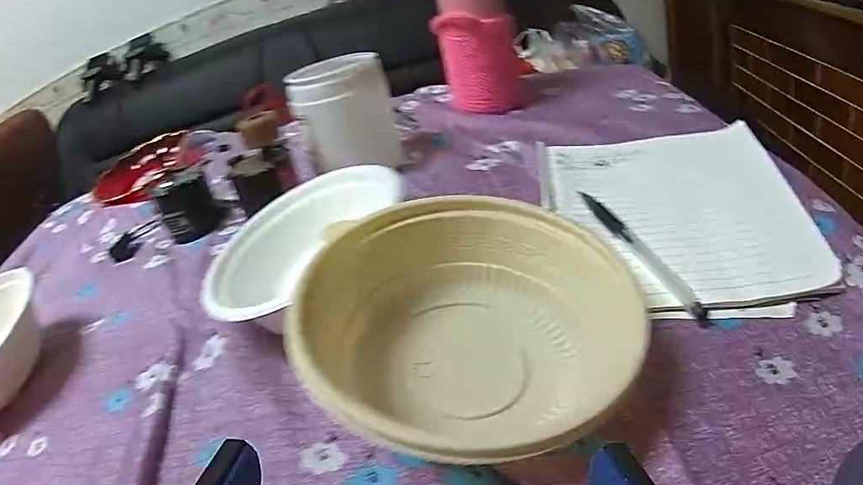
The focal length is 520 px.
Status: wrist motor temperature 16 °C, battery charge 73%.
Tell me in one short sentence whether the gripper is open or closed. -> The gripper is open.
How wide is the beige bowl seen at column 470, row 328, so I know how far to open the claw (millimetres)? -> 142 mm
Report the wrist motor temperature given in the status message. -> The wrist motor temperature is 16 °C.
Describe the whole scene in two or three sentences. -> A table covered with a purple floral cloth holds a beige bowl in front of a white one, with part of another pale container at the left edge. A lined notebook with a pen on it lies to the right, and small dark jars, a white canister, a red dish and a bright pink container stand farther back. Behind the table are a dark sofa-like seat and a pale wall.
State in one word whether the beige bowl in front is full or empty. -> Empty
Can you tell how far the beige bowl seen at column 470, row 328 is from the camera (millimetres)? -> 263 mm
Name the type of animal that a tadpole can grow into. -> A frog or toad
